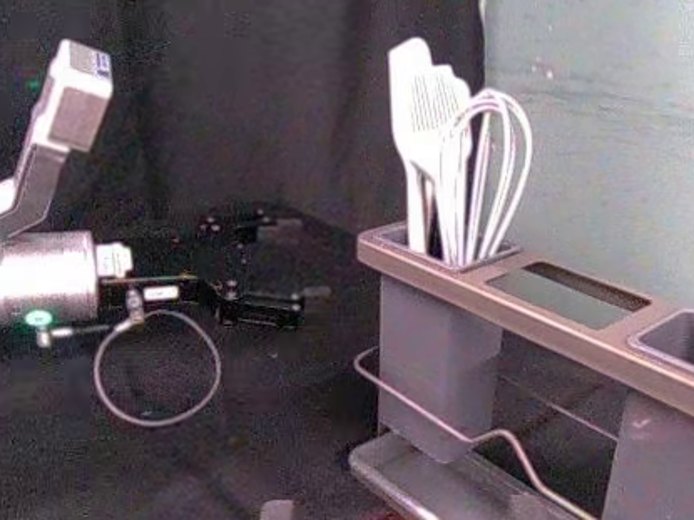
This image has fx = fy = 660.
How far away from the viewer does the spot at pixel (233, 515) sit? That's 396 mm.
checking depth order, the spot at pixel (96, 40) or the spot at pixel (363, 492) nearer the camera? The spot at pixel (363, 492), it seems.
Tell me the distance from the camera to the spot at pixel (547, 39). The depth is 883 mm.
